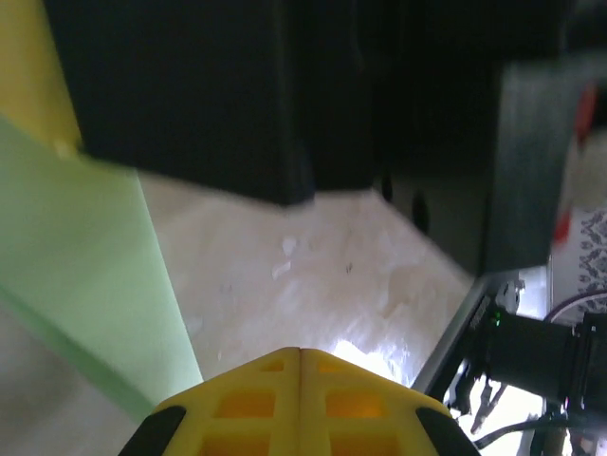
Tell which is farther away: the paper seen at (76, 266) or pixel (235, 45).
The paper seen at (76, 266)
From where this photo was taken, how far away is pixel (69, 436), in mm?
94 mm
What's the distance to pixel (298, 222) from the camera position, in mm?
148 mm
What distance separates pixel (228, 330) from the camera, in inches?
5.1 in
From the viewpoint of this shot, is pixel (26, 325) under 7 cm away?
No
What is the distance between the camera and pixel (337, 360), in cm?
8.3 cm
